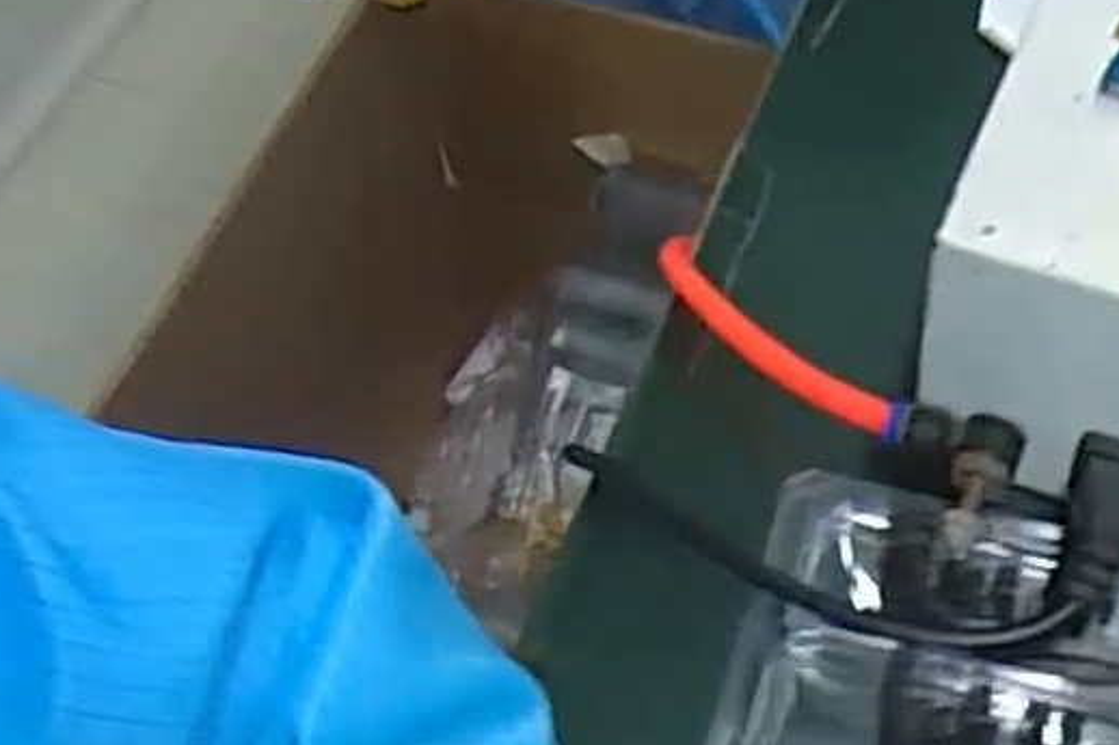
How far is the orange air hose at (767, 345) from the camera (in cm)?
43.7
